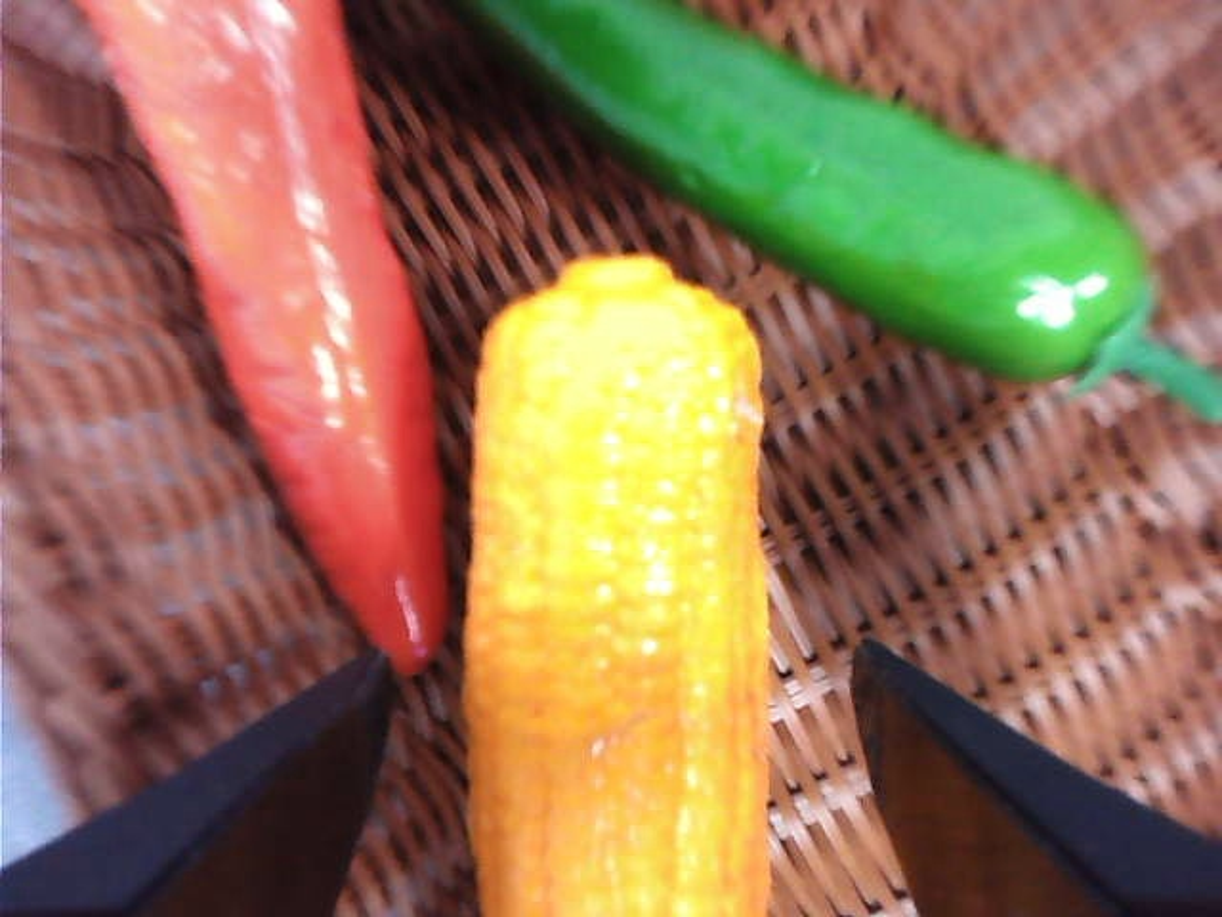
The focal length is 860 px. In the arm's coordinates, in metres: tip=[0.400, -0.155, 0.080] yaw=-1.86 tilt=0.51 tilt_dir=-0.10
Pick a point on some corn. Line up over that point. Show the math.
Corn: at (615, 595)
Spot straight below the gripper: (632, 667)
Gap right in the image ≈ -0.001 m
Gap up in the image ≈ 0.010 m
Image right, in the arm's axes = (cos(yaw), sin(yaw)) = (cos(-1.86), sin(-1.86)) = (-0.285, -0.958)
Image up, in the arm's axes = (-sin(yaw), cos(yaw)) = (0.958, -0.285)
Move = gap right × image right + gap up × image up = -0.001 × (-0.285, -0.958) + 0.010 × (0.958, -0.285) = (0.010, -0.002) m
Goal = tip + move = (0.400, -0.155) + (0.010, -0.002) = (0.410, -0.157) m
Distance to move = √(0.010² + (-0.002)²) = 0.010 m
Lined up to begin with (within 0.02 m)? 0.010 < 0.02, so yes
